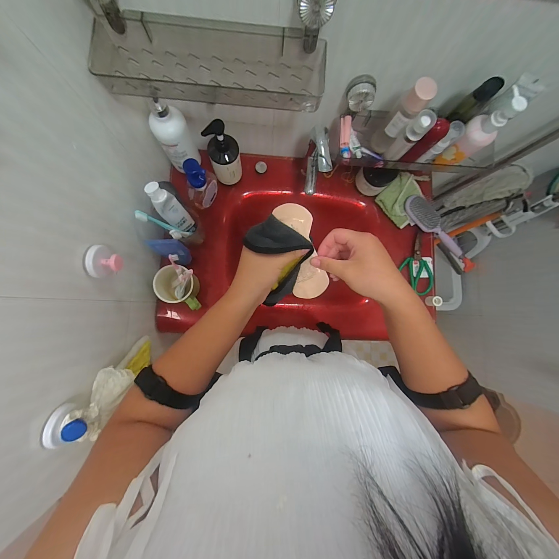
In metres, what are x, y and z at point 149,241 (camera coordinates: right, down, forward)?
(-0.272, -0.080, 0.494)

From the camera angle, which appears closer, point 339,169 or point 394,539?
point 394,539

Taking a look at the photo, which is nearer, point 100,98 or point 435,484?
point 435,484

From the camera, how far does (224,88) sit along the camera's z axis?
15.86 inches

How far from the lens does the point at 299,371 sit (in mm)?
271

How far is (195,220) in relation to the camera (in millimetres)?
616

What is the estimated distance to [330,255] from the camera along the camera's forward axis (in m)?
0.360

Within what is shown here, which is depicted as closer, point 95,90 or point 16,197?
point 16,197

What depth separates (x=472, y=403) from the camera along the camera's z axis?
294 mm

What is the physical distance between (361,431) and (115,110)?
0.617 metres

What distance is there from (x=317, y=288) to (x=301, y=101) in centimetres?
32.1

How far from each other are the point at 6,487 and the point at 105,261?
0.302 meters

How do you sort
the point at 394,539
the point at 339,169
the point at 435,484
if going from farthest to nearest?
the point at 339,169 → the point at 435,484 → the point at 394,539

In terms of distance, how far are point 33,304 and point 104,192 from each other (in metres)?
0.222

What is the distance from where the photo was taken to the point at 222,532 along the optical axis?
15.2cm

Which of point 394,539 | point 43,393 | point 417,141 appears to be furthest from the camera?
point 417,141

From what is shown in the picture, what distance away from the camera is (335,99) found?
1.656 feet

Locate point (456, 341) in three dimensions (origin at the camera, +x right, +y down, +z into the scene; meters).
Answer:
(0.864, 0.301, 1.151)

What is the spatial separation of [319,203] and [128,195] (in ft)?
1.551

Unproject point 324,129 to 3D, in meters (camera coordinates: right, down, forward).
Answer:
(0.103, -0.341, 0.536)

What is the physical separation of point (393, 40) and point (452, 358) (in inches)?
20.23

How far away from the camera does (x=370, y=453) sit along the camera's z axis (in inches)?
7.43

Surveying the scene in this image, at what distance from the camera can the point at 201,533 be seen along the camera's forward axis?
0.151 meters
